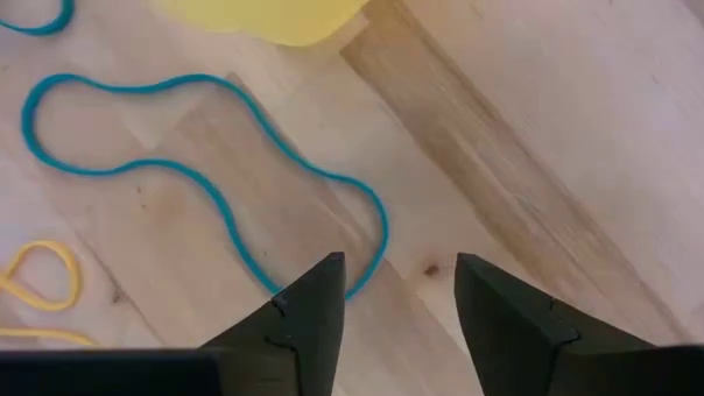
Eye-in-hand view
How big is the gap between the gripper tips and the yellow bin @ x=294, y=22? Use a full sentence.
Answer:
From the fingertips, the distance to the yellow bin comes to 85 millimeters.
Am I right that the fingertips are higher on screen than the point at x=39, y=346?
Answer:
Yes.
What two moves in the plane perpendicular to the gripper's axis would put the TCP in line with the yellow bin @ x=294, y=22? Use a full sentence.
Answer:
The in-plane displacement from the gripper axis to the yellow bin @ x=294, y=22 amounts to 35 millimeters left and 68 millimeters up.
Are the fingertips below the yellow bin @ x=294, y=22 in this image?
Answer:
Yes.
